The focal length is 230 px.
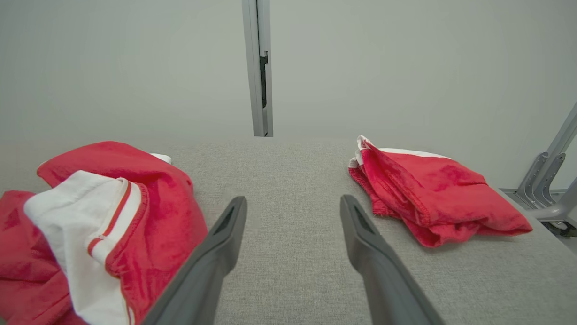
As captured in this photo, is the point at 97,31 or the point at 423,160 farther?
the point at 97,31

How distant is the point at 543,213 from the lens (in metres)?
0.681

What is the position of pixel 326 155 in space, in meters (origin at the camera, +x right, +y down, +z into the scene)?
(0.062, -0.011, 0.377)

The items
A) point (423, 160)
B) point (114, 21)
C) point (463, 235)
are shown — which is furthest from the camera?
point (114, 21)

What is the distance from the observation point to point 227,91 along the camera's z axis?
0.606m

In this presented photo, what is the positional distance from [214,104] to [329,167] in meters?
0.411

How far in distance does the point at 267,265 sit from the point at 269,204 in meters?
0.078

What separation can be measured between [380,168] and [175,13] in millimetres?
564

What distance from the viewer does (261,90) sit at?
61.5 centimetres

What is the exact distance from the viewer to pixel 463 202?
0.759 ft

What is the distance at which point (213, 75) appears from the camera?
1.921 feet

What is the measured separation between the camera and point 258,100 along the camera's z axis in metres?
0.619

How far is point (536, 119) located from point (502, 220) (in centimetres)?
70.7

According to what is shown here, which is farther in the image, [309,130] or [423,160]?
[309,130]

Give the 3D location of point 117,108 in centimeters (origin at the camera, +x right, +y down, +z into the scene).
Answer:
(-47.5, -14.9, 62.6)

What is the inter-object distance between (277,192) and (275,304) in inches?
5.28

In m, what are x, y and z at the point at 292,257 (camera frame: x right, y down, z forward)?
(0.004, 0.090, 0.218)

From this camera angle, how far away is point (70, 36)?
53.8cm

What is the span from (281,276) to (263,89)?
0.511 meters

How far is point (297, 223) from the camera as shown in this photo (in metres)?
0.252

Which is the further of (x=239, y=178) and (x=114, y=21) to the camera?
(x=114, y=21)

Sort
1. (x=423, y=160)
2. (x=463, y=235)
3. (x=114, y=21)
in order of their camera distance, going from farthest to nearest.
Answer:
(x=114, y=21) → (x=423, y=160) → (x=463, y=235)

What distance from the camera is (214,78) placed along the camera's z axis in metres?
0.590
